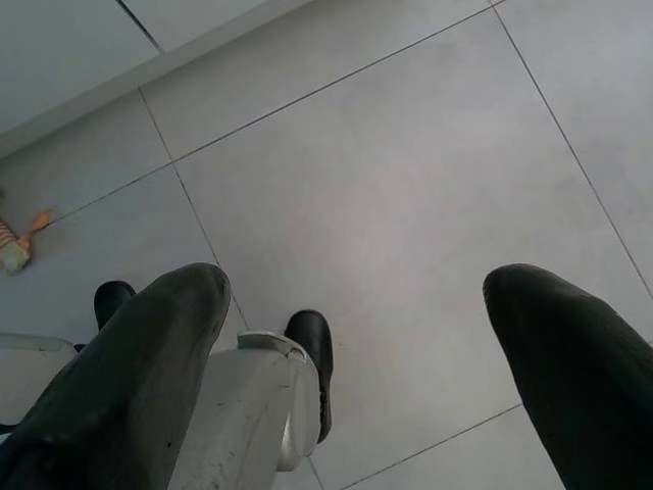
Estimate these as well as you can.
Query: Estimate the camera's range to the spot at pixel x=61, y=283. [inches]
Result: approx. 25.3 inches
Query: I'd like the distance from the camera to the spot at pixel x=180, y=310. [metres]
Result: approx. 0.078 metres
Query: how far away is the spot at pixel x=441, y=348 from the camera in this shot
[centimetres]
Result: approx. 61.8 centimetres
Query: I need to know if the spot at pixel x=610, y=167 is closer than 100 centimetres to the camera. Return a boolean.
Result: true
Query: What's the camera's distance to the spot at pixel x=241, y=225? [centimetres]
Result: approx. 63.3 centimetres
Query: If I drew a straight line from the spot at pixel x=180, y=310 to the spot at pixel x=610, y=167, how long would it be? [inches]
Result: approx. 28.2 inches
